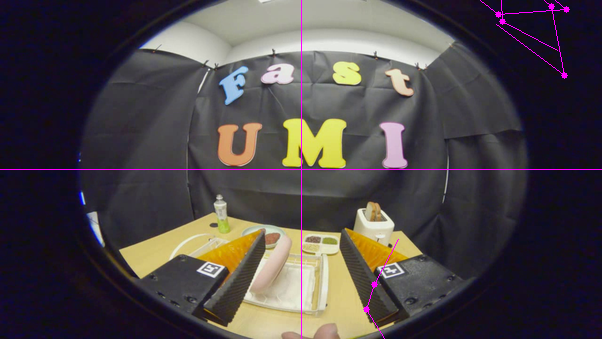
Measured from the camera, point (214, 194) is 0.843 m away.
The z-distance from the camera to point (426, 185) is 0.677 m.
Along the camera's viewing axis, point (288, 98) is 0.770 m out.
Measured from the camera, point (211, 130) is 0.817 m away.
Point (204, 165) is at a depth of 0.833 m.
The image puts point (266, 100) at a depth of 0.781 m.
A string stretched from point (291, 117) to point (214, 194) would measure 0.721 m.
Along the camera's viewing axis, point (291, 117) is 0.779 m out.
